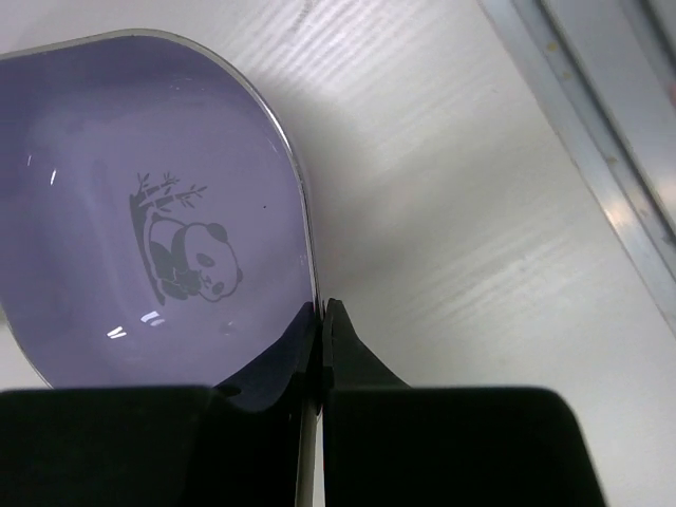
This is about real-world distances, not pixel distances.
Prompt: How far off is pixel (x=340, y=20) from pixel (x=68, y=339)?
Response: About 17.6 cm, straight-line.

Prompt: how far away is the lavender plate near (x=148, y=211) from the camera in this shot
Response: It's 17.5 cm away.

